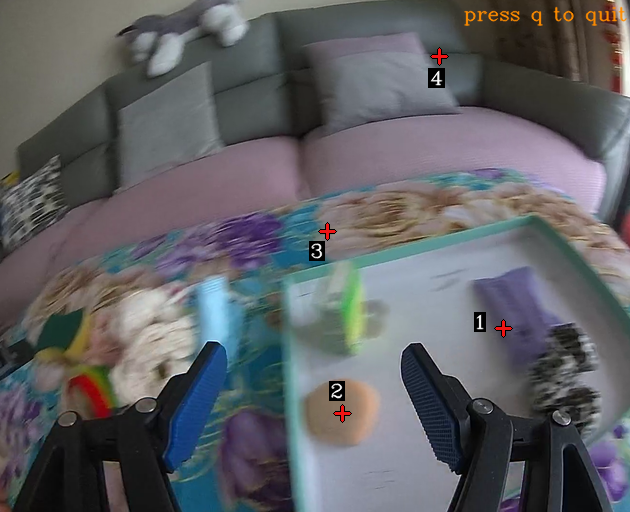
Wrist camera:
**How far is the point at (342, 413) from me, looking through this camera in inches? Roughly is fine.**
About 7 inches.

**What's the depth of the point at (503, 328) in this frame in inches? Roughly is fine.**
8 inches or so.

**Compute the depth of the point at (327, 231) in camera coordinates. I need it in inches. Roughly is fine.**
About 15 inches from the camera.

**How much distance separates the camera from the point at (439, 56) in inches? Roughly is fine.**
The camera is 35 inches from the point at (439, 56).

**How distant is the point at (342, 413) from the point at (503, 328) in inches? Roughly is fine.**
roughly 6 inches

